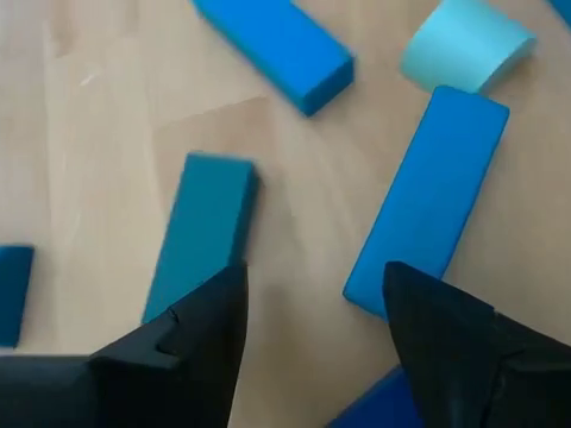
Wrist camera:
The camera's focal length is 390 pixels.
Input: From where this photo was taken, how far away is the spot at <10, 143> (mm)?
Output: 164
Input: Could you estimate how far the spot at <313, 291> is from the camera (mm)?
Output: 128
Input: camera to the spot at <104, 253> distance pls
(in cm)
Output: 14.3
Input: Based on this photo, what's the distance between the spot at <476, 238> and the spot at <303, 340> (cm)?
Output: 6.5
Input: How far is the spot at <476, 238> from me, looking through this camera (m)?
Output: 0.124
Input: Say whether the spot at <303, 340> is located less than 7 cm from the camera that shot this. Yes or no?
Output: No.
